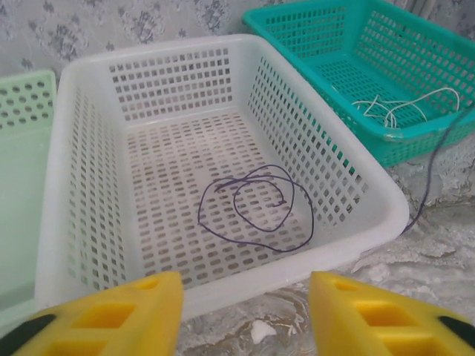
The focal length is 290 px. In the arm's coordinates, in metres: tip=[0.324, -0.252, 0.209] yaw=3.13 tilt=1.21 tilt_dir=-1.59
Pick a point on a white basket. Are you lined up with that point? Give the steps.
White basket: at (223, 52)
Spot straight below the gripper: below the picture
Gap right in the picture ≈ -0.027 m
Gap up in the picture ≈ 0.377 m
Picture right, in the arm's axes = (cos(yaw), sin(yaw)) = (cos(3.13), sin(3.13)) = (-1.000, 0.012)
Picture up, in the arm's axes = (-sin(yaw), cos(yaw)) = (-0.012, -1.000)
Move = gap right * picture right + gap up * picture up = -0.027 * (-1.000, 0.012) + 0.377 * (-0.012, -1.000) = (0.022, -0.377) m
New position = tip + move = (0.324, -0.252) + (0.022, -0.377) = (0.346, -0.629) m
Length of the move = sqrt(0.022^2 + (-0.377)^2) = 0.378 m
Lined up (within 0.02 m)? 0.378 >= 0.02, so no
